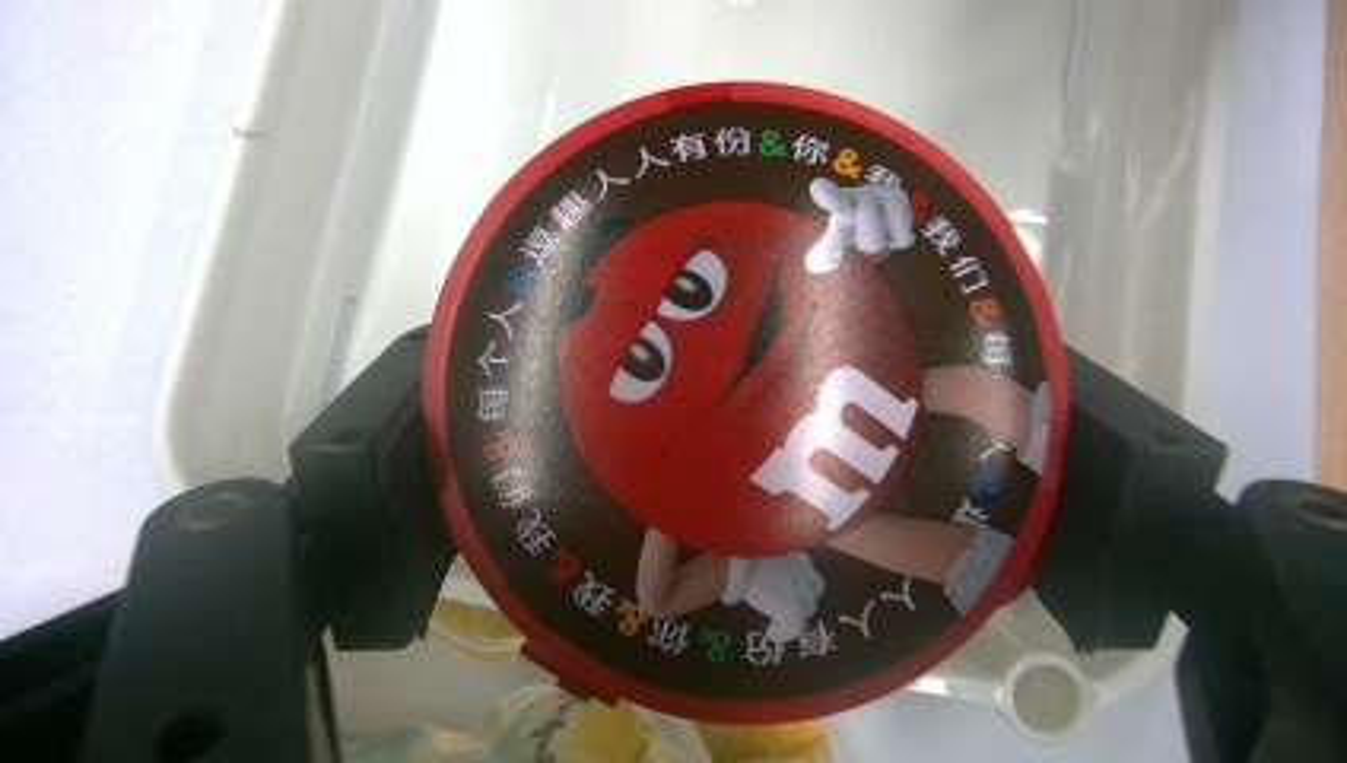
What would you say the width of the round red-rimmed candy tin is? 2.9in
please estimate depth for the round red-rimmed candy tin 3.1in
